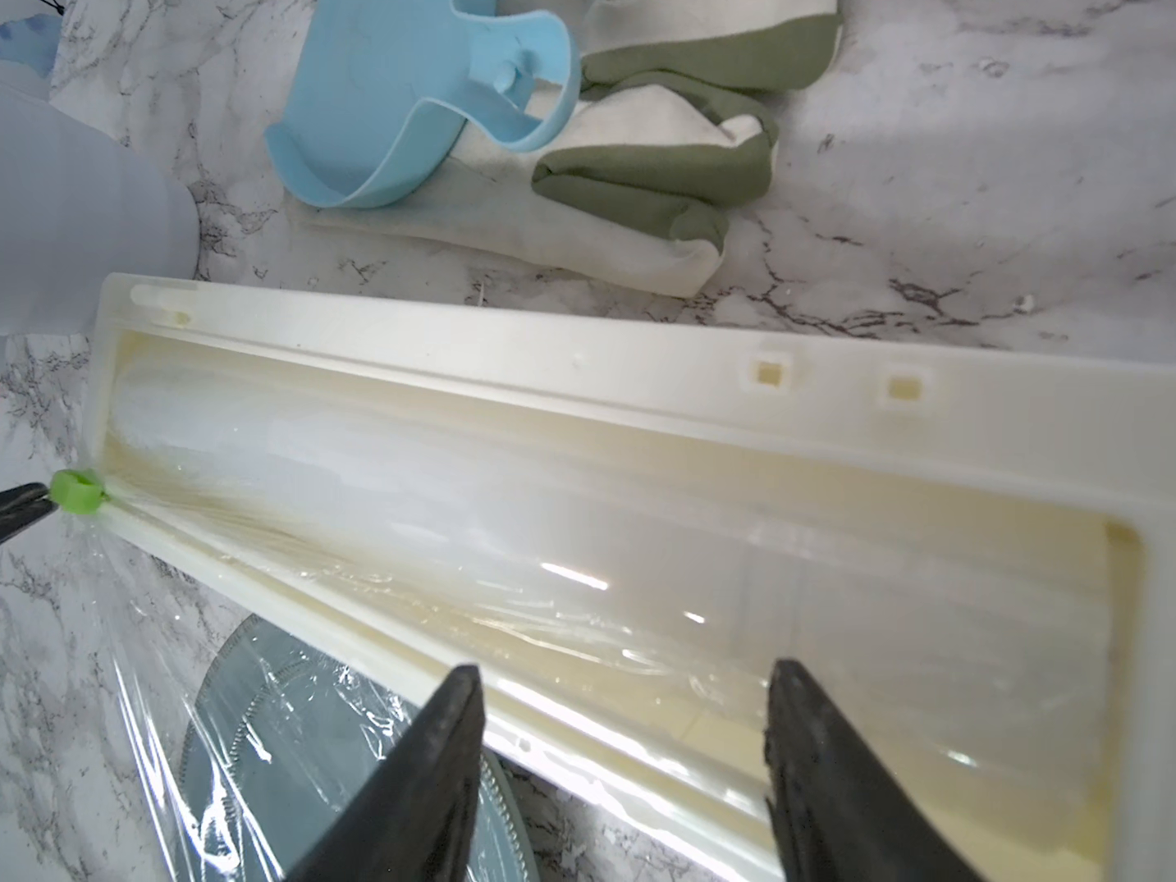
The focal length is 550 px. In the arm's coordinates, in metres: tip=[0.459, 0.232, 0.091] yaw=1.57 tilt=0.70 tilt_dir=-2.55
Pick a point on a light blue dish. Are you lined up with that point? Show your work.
Light blue dish: pixel (418, 68)
Spot straight below the gripper: (732, 588)
Error right in the picture ≈ -0.129 m
Error up in the picture ≈ 0.191 m
Picture right, in the arm's axes = (cos(yaw), sin(yaw)) = (cos(1.57), sin(1.57)) = (0.001, 1.000)
Picture up, in the arm's axes = (-sin(yaw), cos(yaw)) = (-1.000, 0.001)
Move = error right × picture right + error up × picture up = -0.129 × (0.001, 1.000) + 0.191 × (-1.000, 0.001) = (-0.191, -0.129) m
Target = tip + move = (0.459, 0.232) + (-0.191, -0.129) = (0.268, 0.103) m
Length of the move = √((-0.191)² + (-0.129)²) = 0.230 m
Lined up (within 0.02 m)? 0.230 ≥ 0.02, so no
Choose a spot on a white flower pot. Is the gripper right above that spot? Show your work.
White flower pot: pixel (9, 203)
Spot straight below the gripper: (732, 588)
Error right in the picture ≈ -0.311 m
Error up in the picture ≈ 0.141 m
Picture right, in the arm's axes = (cos(yaw), sin(yaw)) = (cos(1.57), sin(1.57)) = (0.001, 1.000)
Picture up, in the arm's axes = (-sin(yaw), cos(yaw)) = (-1.000, 0.001)
Move = error right × picture right + error up × picture up = -0.311 × (0.001, 1.000) + 0.141 × (-1.000, 0.001) = (-0.141, -0.311) m
Target = tip + move = (0.459, 0.232) + (-0.141, -0.311) = (0.318, -0.079) m
Length of the move = √((-0.141)² + (-0.311)²) = 0.341 m
Lined up (within 0.02 m)? 0.341 ≥ 0.02, so no
